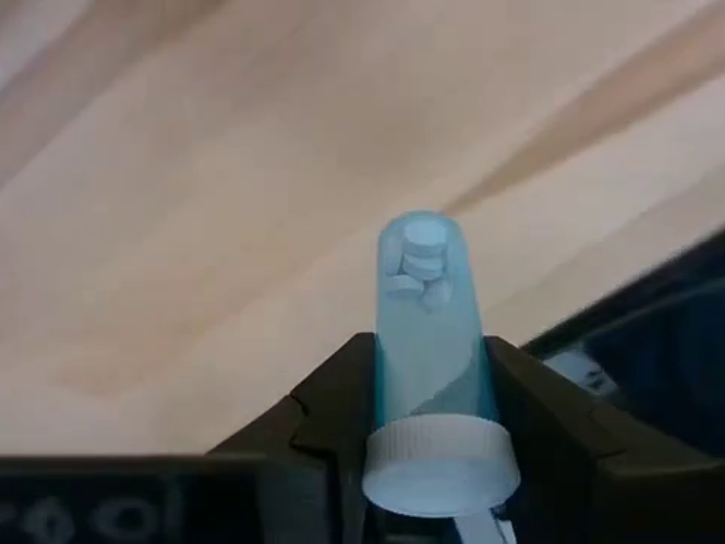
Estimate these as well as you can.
Prompt: What's the camera depth reading for the pale translucent white-capped pill bottle at (426, 324), in centimetres? Digits only.
Response: 9.4

Prompt: What's the depth of the point at (103, 30) in this frame, in centimetres? Digits only.
Response: 9.8

Prompt: What distance is the point at (94, 163) from the camera at, in centimetres? Digits only.
Response: 11.8

Prompt: Q: distance between the pale translucent white-capped pill bottle at (426, 324) and the point at (642, 26), in centimetres? Digits only.
Response: 10.9

Prompt: How far is the point at (642, 26) from me, looking through this camera, in centimetres? Digits only.
Response: 13.1

